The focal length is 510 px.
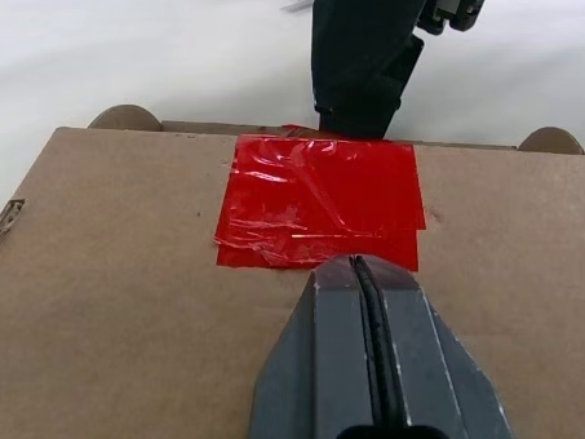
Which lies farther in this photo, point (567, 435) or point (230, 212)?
point (230, 212)

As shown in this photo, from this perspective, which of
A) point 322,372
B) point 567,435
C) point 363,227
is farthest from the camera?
point 363,227

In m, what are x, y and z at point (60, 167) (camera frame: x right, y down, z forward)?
(-0.059, -0.013, 0.133)

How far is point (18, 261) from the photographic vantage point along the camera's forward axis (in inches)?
4.48

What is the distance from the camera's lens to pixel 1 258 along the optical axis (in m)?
0.115

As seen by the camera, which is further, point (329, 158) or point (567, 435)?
point (329, 158)

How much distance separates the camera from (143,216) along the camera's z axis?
0.119 meters

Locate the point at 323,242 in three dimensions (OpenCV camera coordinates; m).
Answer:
(0.007, 0.005, 0.111)

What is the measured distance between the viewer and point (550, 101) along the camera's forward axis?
9.00 inches

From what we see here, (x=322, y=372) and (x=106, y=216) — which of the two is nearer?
(x=322, y=372)

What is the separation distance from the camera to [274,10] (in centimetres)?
29.1

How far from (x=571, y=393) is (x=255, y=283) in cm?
6.3

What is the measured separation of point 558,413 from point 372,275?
0.137 feet

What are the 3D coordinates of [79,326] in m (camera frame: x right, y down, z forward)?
(-0.042, 0.021, 0.103)

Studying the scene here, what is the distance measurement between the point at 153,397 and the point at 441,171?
0.082 meters

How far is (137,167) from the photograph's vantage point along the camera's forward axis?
0.424ft

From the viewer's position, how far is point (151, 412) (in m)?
0.088

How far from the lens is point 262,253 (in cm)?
10.9

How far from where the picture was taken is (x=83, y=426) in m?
0.087

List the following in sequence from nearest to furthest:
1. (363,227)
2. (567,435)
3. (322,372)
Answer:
1. (322,372)
2. (567,435)
3. (363,227)

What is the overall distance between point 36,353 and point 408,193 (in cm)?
8.5

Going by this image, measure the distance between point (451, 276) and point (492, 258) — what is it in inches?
0.43
